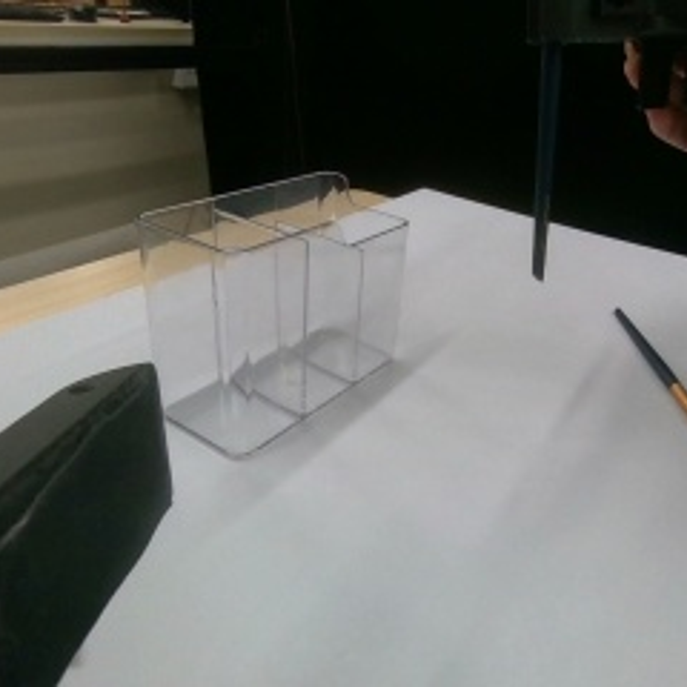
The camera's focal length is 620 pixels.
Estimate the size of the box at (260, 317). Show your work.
Physical span ≈ 13.0 cm
Edge pixels: (153, 343), (401, 285)
Span in pixels = sqrt((401 - 153)^2 + (343 - 285)^2) = 255 px
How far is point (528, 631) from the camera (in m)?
0.22
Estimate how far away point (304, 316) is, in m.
0.28
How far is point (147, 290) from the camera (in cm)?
26.9
